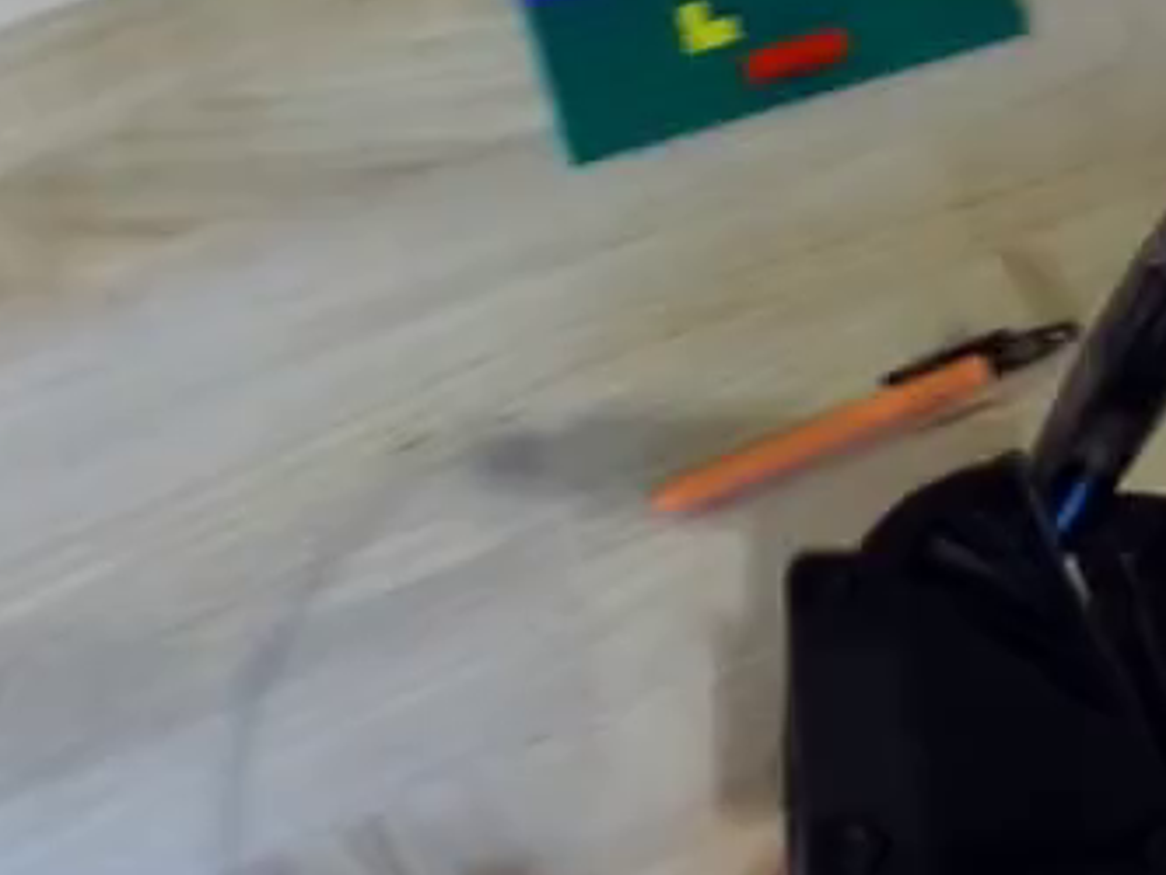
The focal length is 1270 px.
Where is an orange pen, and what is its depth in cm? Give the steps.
Location: (961, 372)
Opposite edges: (657, 503), (1072, 325)
Apparent span = √((1072 − 657)² + (503 − 325)²) = 452 px
Real span ≈ 14.5 cm
Depth = focal length × real span / apparent span = 1270 × 14.5 / 452 = 40.7 cm
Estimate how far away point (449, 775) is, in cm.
38.4
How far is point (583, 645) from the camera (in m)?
0.393
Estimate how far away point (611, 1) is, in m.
0.420
